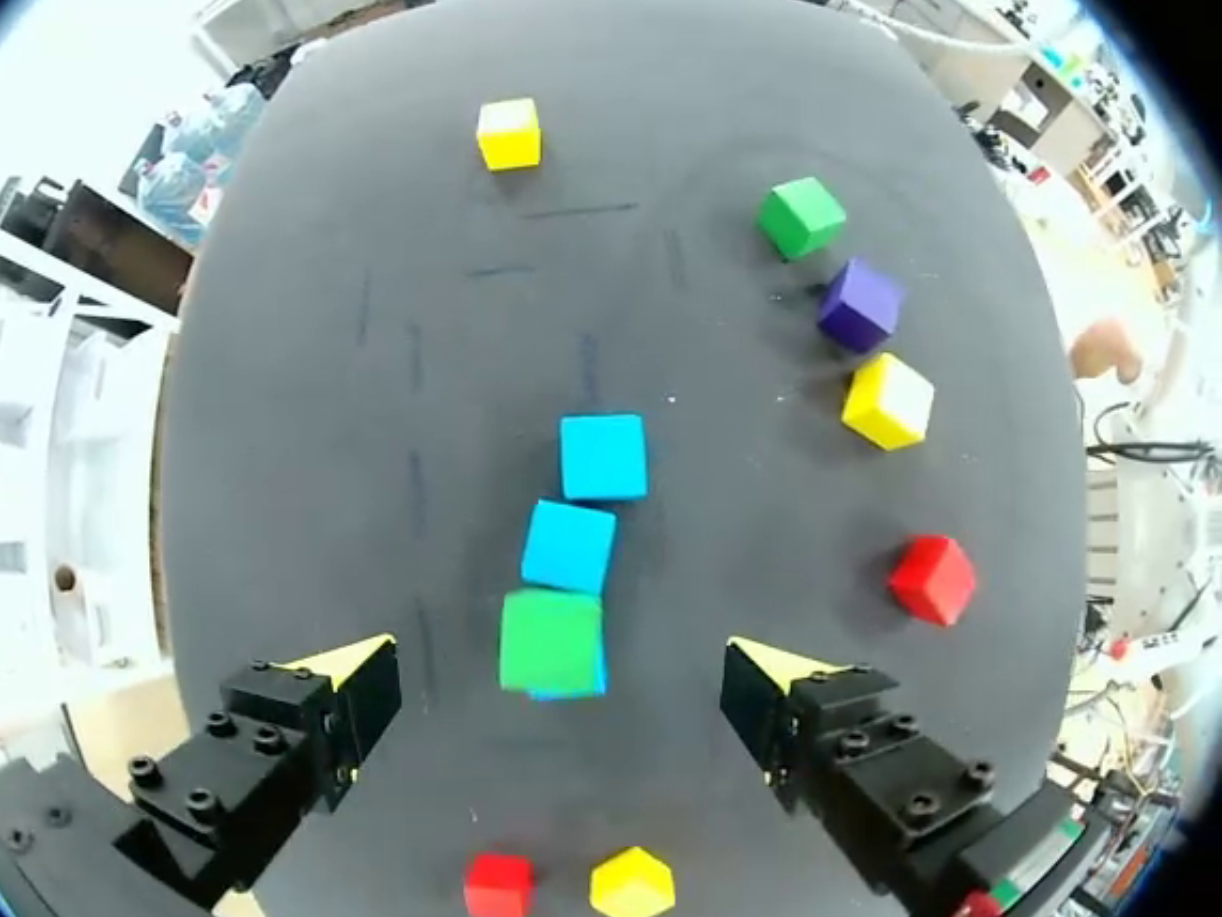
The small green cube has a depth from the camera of 13.0 centimeters.
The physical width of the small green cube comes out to 3.1 centimeters.
